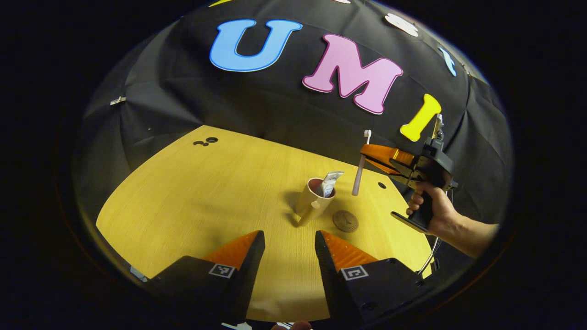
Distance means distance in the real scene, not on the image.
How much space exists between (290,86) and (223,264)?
1.938 ft

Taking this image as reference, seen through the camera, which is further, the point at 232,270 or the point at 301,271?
the point at 301,271

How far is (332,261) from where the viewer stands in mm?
85

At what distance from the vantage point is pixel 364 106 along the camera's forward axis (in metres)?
0.500

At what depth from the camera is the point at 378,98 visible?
1.514ft

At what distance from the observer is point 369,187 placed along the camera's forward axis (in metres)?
0.604

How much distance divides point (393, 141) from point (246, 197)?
28.04 inches

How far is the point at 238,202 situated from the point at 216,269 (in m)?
0.295

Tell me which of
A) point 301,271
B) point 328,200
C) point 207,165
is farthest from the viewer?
point 207,165

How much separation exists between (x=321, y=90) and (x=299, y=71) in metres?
0.122

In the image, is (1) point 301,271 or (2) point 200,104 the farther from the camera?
(2) point 200,104

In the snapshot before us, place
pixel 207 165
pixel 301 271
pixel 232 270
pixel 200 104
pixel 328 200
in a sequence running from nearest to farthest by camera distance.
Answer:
1. pixel 232 270
2. pixel 301 271
3. pixel 328 200
4. pixel 207 165
5. pixel 200 104

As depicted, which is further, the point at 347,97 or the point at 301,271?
the point at 347,97

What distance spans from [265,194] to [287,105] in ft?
1.311

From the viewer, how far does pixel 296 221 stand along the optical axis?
0.346m

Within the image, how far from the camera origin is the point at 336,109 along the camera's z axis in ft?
1.737

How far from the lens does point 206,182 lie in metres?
0.355

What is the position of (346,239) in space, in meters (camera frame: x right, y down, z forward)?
(0.144, 0.213, 0.331)

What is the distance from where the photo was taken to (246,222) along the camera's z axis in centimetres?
30.0

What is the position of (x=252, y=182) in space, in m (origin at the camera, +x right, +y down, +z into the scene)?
(-0.120, 0.046, 0.420)

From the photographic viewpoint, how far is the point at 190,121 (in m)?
0.573

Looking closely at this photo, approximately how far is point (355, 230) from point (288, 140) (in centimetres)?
50.8

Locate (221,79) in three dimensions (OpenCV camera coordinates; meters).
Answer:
(-0.291, -0.415, 0.436)
